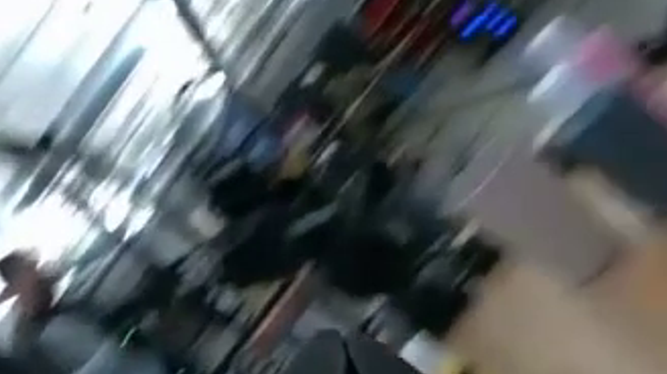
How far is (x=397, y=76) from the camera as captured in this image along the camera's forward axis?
18.413 ft

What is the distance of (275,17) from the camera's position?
5.219m

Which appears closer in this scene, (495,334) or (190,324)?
(495,334)

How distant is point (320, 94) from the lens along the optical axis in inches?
212.59

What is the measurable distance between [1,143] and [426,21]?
11.519 feet

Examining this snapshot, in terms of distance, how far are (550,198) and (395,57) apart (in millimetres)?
5263

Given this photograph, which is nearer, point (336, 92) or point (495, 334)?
point (495, 334)

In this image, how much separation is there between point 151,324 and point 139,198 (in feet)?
7.200

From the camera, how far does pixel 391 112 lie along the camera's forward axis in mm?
5513

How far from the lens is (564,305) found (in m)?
0.551

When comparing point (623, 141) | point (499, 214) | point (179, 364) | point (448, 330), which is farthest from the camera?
point (179, 364)

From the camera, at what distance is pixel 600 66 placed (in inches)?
18.63

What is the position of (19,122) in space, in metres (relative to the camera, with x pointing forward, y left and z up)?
(4.039, 1.967, 0.401)

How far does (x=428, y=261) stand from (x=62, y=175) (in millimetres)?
4030

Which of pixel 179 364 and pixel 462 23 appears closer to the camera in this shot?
pixel 179 364

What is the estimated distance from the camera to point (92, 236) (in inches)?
165.93

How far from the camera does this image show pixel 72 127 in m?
4.427

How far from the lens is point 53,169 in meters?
4.313

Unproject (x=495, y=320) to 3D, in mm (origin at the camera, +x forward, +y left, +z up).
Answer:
(641, -155, -129)

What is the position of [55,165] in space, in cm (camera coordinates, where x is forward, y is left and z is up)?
(432.4, 186.2, 14.4)

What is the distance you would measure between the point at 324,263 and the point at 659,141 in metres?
0.411

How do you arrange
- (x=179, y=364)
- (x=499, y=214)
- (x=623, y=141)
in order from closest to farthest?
1. (x=623, y=141)
2. (x=499, y=214)
3. (x=179, y=364)

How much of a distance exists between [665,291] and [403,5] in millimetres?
5527
